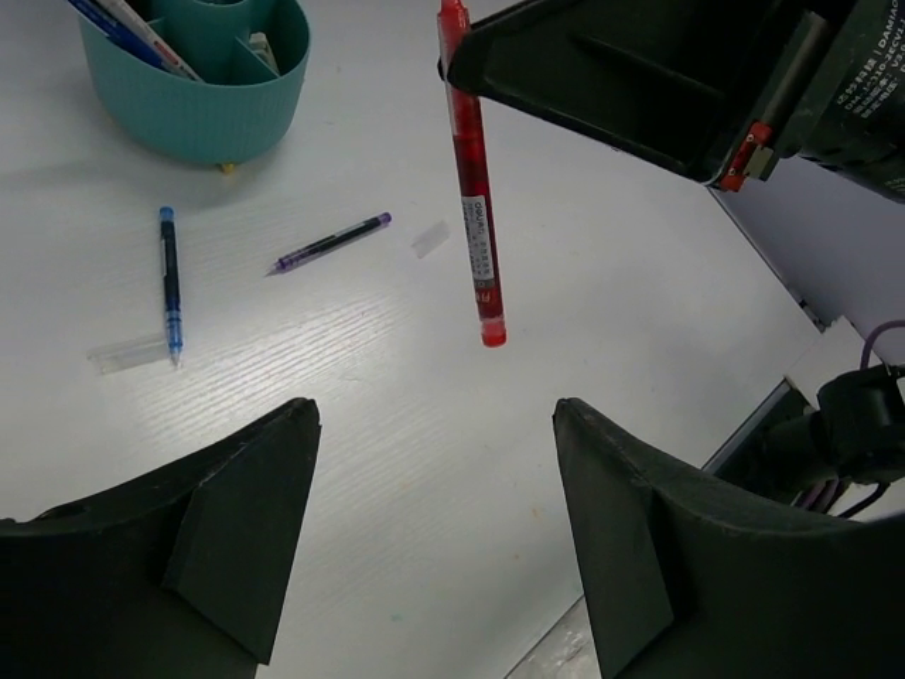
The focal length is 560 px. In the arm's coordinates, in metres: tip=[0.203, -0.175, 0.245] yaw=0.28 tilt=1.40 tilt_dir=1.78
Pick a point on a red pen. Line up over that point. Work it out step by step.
Red pen: pixel (470, 102)
Where the gripper would land: (295, 543)
Offset right in the image ≈ -0.003 m
Offset up in the image ≈ 0.083 m
Image right, in the arm's axes = (cos(yaw), sin(yaw)) = (cos(0.28), sin(0.28)) = (0.961, 0.276)
Image up, in the arm's axes = (-sin(yaw), cos(yaw)) = (-0.276, 0.961)
Move = offset right × image right + offset up × image up = -0.003 × (0.961, 0.276) + 0.083 × (-0.276, 0.961) = (-0.026, 0.079) m
Target = tip + move = (0.203, -0.175) + (-0.026, 0.079) = (0.177, -0.096) m
Length of the move = √((-0.026)² + 0.079²) = 0.083 m
Lined up before the move (within 0.02 m)? 0.083 ≥ 0.02, so no
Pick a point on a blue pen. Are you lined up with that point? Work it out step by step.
Blue pen: pixel (167, 218)
Where the gripper would land: (295, 543)
Offset right in the image ≈ -0.121 m
Offset up in the image ≈ 0.213 m
Image right, in the arm's axes = (cos(yaw), sin(yaw)) = (cos(0.28), sin(0.28)) = (0.961, 0.276)
Image up, in the arm's axes = (-sin(yaw), cos(yaw)) = (-0.276, 0.961)
Move = offset right × image right + offset up × image up = -0.121 × (0.961, 0.276) + 0.213 × (-0.276, 0.961) = (-0.175, 0.171) m
Target = tip + move = (0.203, -0.175) + (-0.175, 0.171) = (0.028, -0.004) m
Length of the move = √((-0.175)² + 0.171²) = 0.245 m
Lined up (within 0.02 m)? 0.245 ≥ 0.02, so no
